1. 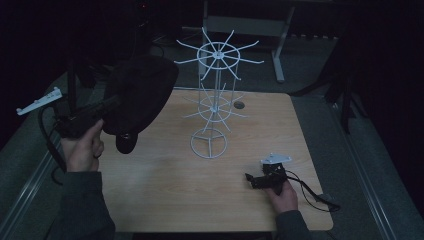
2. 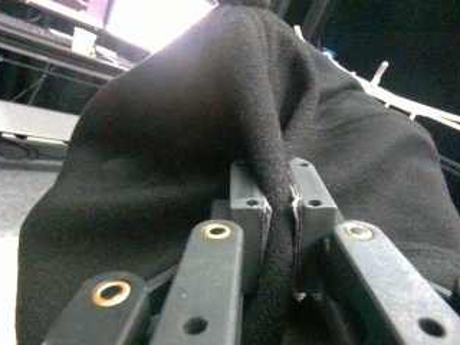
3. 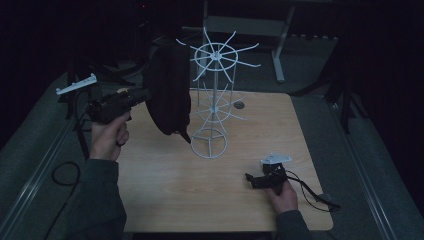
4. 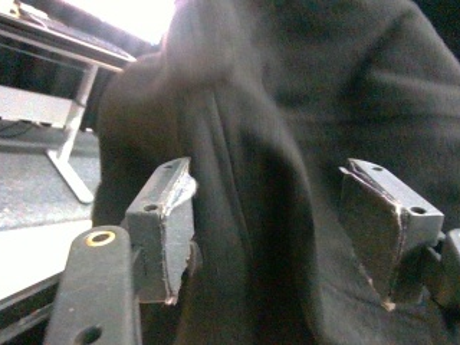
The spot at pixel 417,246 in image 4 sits 8 centimeters from the camera.
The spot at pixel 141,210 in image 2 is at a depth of 11 centimeters.
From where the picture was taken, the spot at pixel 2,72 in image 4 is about 156 centimeters away.
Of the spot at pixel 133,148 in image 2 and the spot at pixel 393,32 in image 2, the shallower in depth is the spot at pixel 133,148 in image 2.
